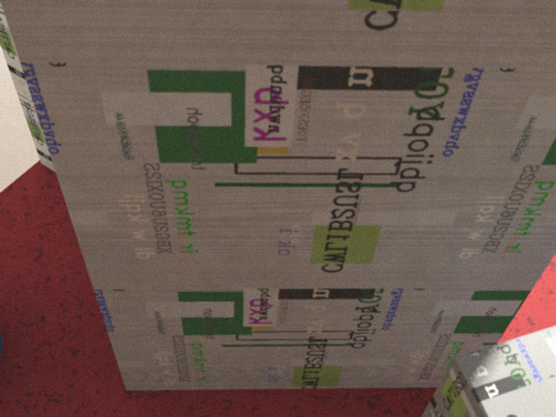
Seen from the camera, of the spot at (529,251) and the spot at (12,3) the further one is the spot at (529,251).
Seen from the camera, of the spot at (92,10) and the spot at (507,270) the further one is the spot at (507,270).
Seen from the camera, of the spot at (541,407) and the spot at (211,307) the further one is the spot at (211,307).
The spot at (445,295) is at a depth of 34.1 cm.
